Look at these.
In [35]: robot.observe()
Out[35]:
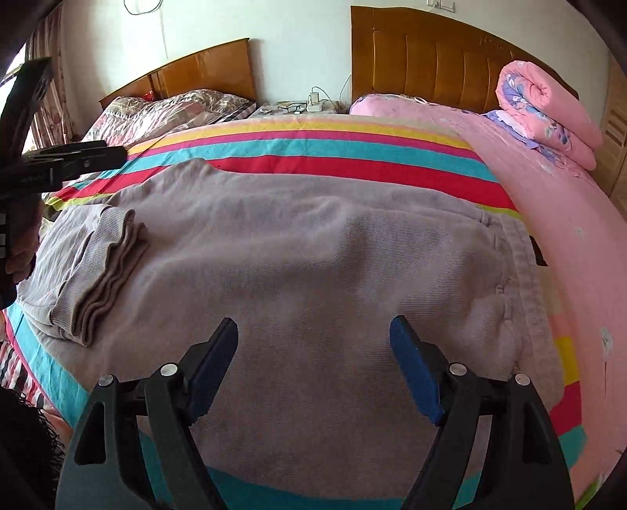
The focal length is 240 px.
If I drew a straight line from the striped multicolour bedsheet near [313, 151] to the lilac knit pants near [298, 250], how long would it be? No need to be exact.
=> About 0.20 m.
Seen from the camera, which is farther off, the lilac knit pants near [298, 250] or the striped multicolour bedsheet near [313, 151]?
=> The striped multicolour bedsheet.
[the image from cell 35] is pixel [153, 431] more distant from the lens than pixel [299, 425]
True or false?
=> False.
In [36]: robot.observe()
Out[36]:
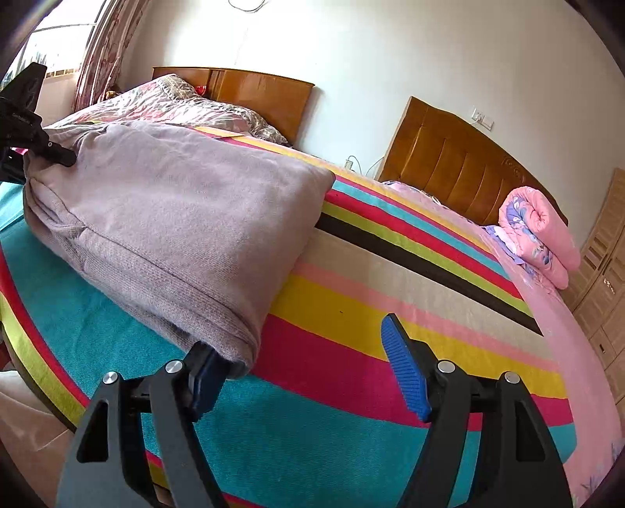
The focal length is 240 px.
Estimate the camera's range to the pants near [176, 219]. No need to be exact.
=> About 0.11 m.
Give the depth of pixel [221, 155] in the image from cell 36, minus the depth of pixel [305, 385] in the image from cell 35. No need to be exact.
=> 0.07 m.
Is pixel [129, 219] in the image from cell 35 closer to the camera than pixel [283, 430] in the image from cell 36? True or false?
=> False.
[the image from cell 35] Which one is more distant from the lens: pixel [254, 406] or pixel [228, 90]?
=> Pixel [228, 90].
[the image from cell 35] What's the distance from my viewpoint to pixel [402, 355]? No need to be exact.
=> About 0.10 m.
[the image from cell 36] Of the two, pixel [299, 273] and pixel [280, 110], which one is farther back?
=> Pixel [280, 110].
